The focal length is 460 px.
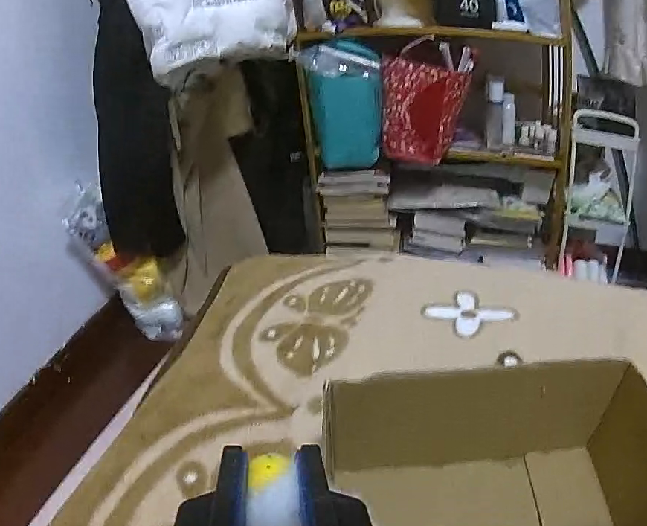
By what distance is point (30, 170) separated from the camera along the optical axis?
0.97 metres

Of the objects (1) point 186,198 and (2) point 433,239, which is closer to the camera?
(1) point 186,198

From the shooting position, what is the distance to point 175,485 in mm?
358

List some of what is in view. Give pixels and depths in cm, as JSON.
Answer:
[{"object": "open cardboard box", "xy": [456, 451], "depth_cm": 33.9}, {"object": "cluttered shelf", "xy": [434, 100], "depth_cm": 101.5}]

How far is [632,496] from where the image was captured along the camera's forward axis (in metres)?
0.26

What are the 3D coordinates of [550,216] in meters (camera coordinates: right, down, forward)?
(0.640, -0.151, 1.182)

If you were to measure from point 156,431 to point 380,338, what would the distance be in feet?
0.86

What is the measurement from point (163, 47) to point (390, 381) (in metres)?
0.75

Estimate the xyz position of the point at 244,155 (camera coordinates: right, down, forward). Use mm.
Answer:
(-206, -292, 1202)

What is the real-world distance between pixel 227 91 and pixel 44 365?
2.879ft

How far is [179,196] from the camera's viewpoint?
1.13 m

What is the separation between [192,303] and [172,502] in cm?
95.5

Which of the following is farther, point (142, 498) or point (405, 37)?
point (405, 37)

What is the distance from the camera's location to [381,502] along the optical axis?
1.054ft

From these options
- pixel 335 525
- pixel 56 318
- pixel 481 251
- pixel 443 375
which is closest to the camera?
pixel 335 525

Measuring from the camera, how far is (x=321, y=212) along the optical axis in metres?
1.27

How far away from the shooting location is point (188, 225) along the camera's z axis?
1.18 m

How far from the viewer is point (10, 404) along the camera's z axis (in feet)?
3.03
